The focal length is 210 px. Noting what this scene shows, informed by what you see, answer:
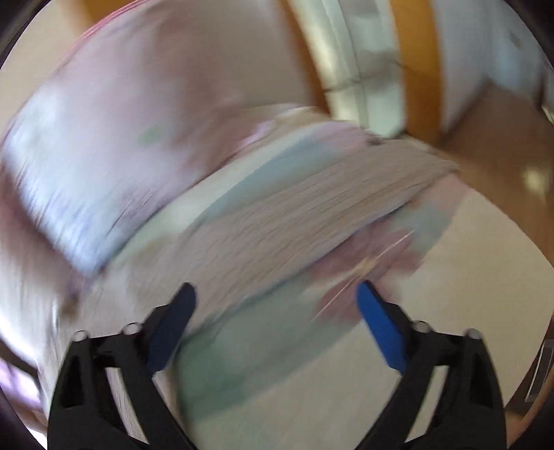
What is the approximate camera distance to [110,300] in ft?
0.78

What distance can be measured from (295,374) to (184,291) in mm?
91

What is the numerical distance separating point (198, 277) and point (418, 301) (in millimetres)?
194

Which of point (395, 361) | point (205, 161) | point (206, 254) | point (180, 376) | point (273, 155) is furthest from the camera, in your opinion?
point (205, 161)

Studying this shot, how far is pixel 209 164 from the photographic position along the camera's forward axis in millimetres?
319

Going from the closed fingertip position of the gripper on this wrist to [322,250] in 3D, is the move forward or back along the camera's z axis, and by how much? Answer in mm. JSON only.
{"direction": "forward", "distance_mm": 39}

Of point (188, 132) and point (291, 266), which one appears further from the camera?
point (188, 132)

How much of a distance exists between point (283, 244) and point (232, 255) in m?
0.05

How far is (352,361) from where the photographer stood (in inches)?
4.28

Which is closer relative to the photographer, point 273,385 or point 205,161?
point 273,385

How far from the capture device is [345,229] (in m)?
0.17

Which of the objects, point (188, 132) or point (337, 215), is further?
point (188, 132)

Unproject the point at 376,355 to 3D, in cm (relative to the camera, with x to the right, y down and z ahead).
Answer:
(6.5, 8.1, 10.5)

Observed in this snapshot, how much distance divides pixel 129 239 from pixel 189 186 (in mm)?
143

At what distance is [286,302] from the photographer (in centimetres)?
15.5

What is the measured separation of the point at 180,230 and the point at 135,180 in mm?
109

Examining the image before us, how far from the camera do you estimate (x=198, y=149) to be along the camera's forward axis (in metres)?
0.31

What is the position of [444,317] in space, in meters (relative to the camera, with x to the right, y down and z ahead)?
(0.113, 0.060, 0.098)

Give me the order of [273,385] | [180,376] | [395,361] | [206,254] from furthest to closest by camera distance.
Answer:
[206,254] → [180,376] → [273,385] → [395,361]

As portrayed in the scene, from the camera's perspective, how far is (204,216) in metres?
0.26

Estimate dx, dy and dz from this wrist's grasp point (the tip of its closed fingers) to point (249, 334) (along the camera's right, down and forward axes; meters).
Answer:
(-0.020, 0.046, 0.018)

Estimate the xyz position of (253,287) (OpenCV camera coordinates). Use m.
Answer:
(-0.017, 0.049, 0.171)

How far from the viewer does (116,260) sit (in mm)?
297

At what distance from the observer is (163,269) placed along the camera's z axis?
0.751 ft

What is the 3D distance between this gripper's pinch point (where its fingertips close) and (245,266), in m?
0.06

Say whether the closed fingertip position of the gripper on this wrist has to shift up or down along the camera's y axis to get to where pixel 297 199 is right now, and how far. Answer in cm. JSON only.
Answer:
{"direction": "up", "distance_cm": 6.4}

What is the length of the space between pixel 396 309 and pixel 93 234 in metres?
0.41
